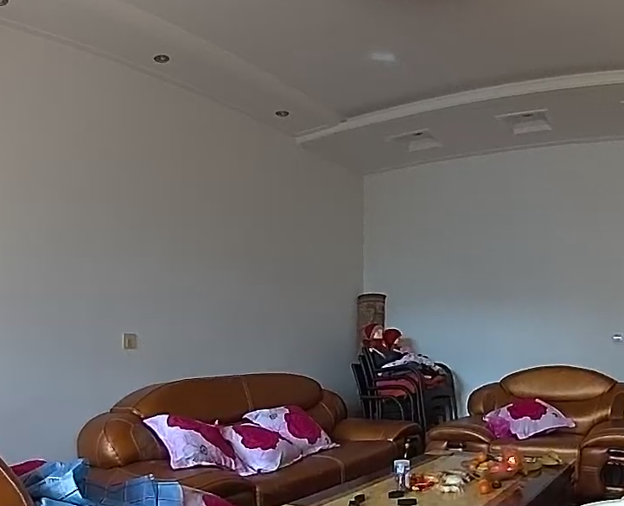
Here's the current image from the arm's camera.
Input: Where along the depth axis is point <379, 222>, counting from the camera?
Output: Estimated at 517.4 centimeters.
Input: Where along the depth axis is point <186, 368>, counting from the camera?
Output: Estimated at 329.8 centimeters.
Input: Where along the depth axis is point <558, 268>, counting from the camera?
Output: Estimated at 409.9 centimeters.
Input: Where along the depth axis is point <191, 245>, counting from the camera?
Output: Estimated at 353.1 centimeters.
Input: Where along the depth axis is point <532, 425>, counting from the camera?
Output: Estimated at 310.7 centimeters.
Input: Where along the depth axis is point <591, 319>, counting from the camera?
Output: Estimated at 384.9 centimeters.
